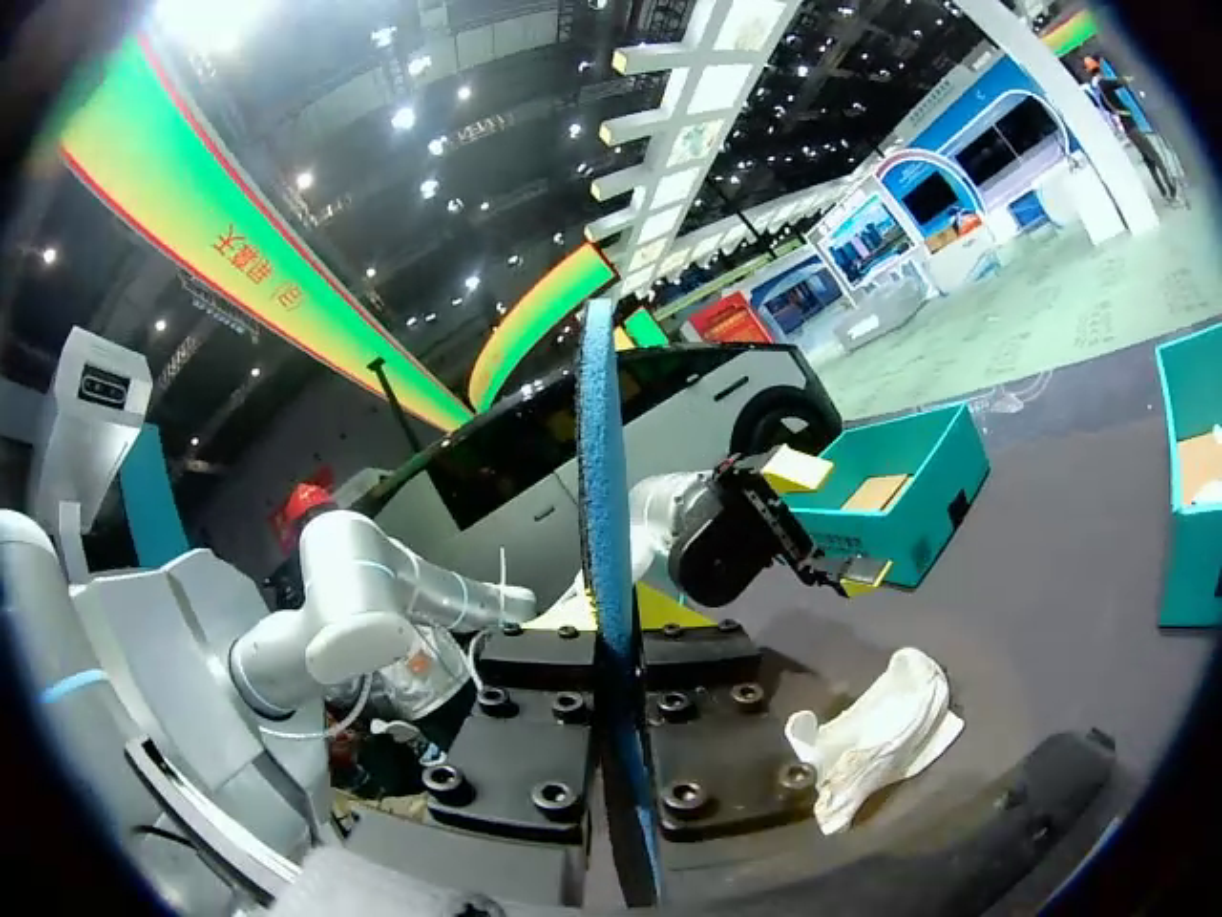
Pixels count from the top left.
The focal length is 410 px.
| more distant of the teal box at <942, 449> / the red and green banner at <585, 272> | the red and green banner |
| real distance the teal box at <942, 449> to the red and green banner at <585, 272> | 716.1cm |
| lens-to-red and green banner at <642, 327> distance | 726.0cm |
